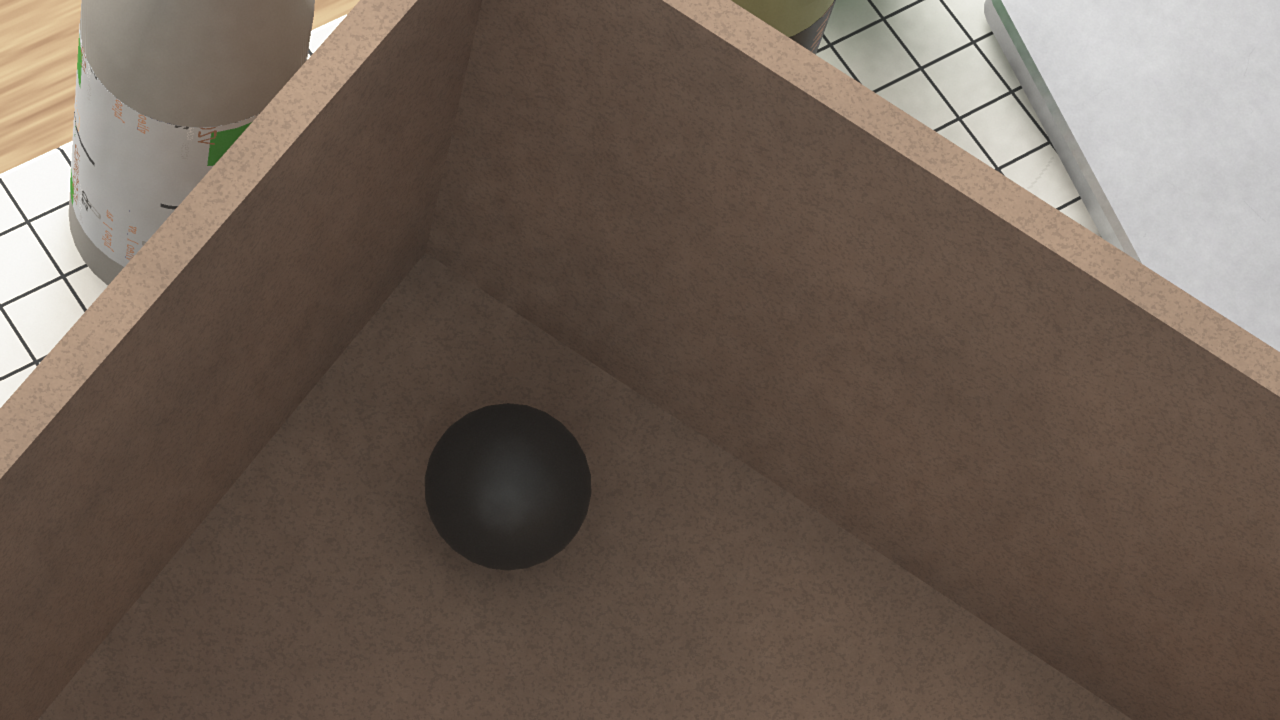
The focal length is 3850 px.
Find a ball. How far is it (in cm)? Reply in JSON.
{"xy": [507, 486], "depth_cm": 96.7}
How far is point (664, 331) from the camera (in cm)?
100.0
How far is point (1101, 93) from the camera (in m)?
1.092
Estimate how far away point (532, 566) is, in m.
1.003
